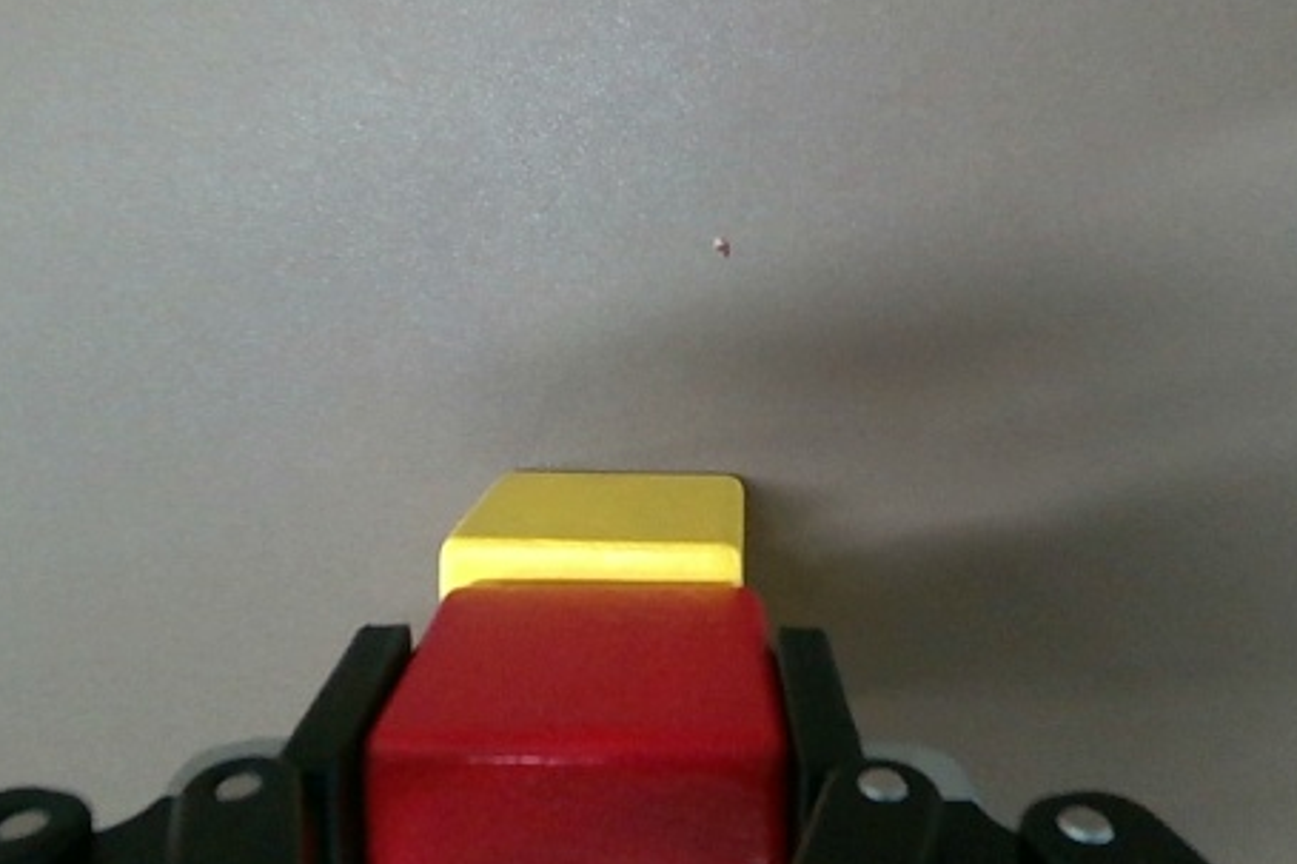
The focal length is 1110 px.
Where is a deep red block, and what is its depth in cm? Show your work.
Location: (577, 754)
Endpoints: (369, 761), (785, 761)
Span in pixels = 785 − 369 = 416 px
Physical span ≈ 4.6 cm
Distance = focal length × physical span ÷ span in pixels = 1110 × 4.6 ÷ 416 = 12.3 cm
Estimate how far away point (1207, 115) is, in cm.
20.6
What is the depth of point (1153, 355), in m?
0.210
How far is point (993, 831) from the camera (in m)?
0.115
